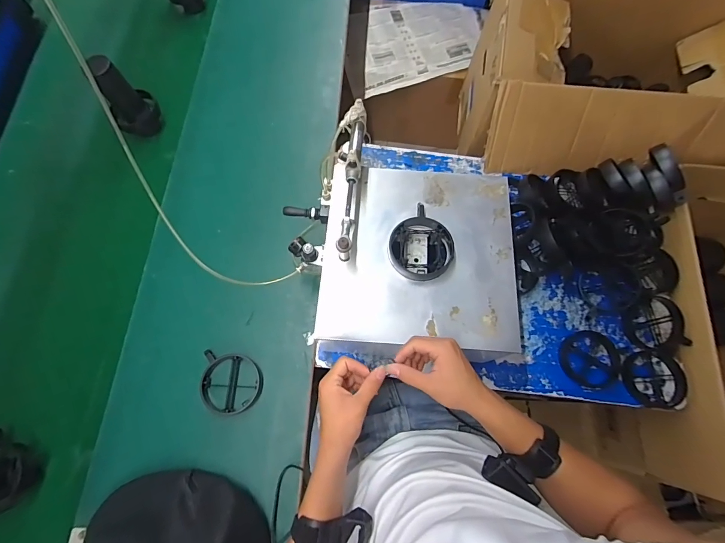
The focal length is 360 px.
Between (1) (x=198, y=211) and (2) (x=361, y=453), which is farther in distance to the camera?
(1) (x=198, y=211)

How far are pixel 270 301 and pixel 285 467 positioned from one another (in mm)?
286

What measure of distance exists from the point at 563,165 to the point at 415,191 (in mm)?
413

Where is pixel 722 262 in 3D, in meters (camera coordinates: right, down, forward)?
(1.066, -0.027, 1.061)

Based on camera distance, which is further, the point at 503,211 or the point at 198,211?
the point at 198,211

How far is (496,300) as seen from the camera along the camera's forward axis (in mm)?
544

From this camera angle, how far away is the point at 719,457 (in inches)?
24.92

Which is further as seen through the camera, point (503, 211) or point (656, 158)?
point (656, 158)

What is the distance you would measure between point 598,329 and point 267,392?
0.64 meters

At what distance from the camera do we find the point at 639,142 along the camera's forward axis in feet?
2.45

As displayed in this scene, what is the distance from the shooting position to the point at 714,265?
1.09 m

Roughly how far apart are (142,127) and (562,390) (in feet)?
3.35

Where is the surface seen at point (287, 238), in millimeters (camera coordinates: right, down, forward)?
(-149, -66, 708)

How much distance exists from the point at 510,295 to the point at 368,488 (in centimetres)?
34.6

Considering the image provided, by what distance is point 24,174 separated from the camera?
79.0cm

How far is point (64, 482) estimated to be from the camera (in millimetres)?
608

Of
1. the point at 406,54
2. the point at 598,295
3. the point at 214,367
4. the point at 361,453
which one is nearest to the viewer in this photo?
the point at 361,453

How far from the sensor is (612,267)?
69.6 cm

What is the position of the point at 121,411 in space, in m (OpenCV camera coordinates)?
(-0.407, 0.236, 0.605)

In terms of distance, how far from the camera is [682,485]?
0.68 m

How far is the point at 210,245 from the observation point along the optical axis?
69.9 cm

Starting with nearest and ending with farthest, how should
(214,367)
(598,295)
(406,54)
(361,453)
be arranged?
(361,453) < (214,367) < (598,295) < (406,54)

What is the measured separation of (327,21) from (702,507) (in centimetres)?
156.5
